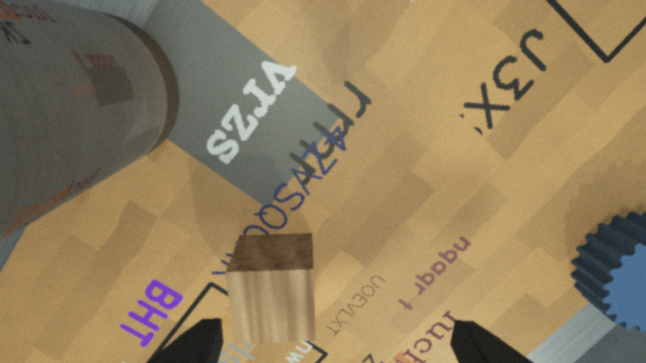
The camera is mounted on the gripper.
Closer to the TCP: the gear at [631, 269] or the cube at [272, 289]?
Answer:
Pretty sure it's the cube.
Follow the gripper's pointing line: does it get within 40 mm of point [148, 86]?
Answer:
no
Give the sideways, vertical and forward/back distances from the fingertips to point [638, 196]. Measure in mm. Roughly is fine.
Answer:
140 mm right, 17 mm up and 66 mm forward in the hand's frame.
